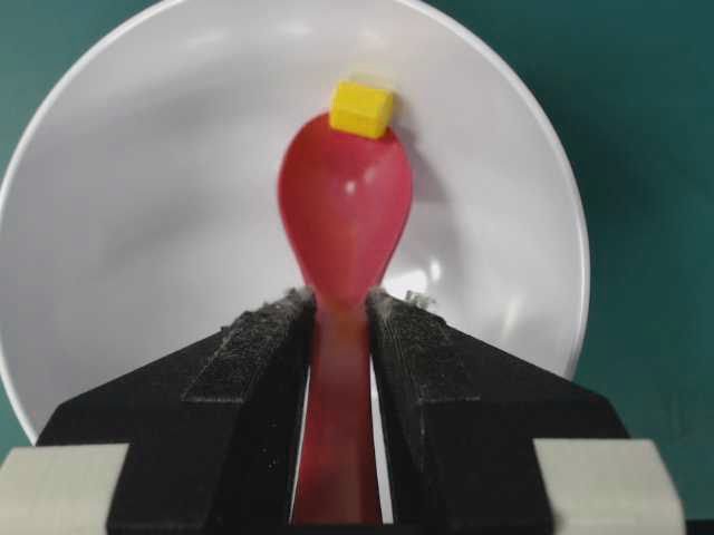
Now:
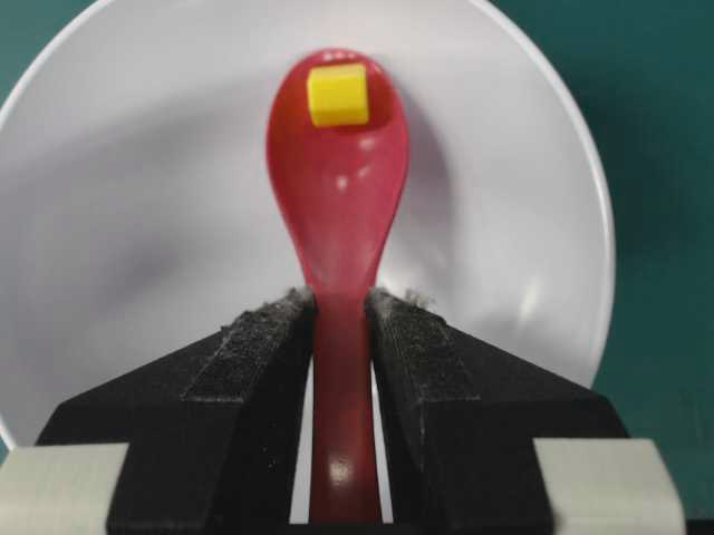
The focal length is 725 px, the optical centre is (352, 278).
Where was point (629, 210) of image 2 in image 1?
[610, 218]
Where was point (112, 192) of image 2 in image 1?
[126, 200]
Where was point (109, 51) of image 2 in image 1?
[126, 73]
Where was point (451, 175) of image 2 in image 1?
[442, 186]
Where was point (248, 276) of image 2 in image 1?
[252, 278]
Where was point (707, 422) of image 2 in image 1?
[679, 418]
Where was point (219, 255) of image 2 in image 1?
[225, 258]
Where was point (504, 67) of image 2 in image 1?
[490, 92]
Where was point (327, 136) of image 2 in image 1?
[327, 151]
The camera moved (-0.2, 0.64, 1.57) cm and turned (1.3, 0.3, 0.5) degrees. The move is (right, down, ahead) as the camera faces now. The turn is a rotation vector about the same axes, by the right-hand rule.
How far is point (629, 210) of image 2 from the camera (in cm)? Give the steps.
Same point in image 1: (610, 218)
Lens distortion: small
Without the rotation = (610, 218) rotated by (-1.3, -0.3, -0.5) degrees = (605, 232)
Parallax in x = 605 - 629 = -24 px
Pixels from centre = 605 - 352 = 253 px
Depth = (focal length * move right - pixels from centre * move ahead) / parallax = (725 * (-0.2) - 253 * 1.57) / (-24) = (-145 - 397.21) / (-24) = -542.21 / (-24) = 22.6 cm
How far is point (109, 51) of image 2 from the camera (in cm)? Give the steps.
Same point in image 1: (126, 73)
Lens distortion: small
Without the rotation = (126, 73) rotated by (-1.3, -0.3, -0.5) degrees = (122, 92)
Parallax in y = 92 - 51 = 41 px
Pixels from centre = 92 - 278 = -186 px
Depth = (focal length * move down - pixels from centre * move ahead) / parallax = (725 * 0.64 - (-186) * 1.57) / 41 = (464 - (-292.02)) / 41 = 756.02 / 41 = 18.4 cm
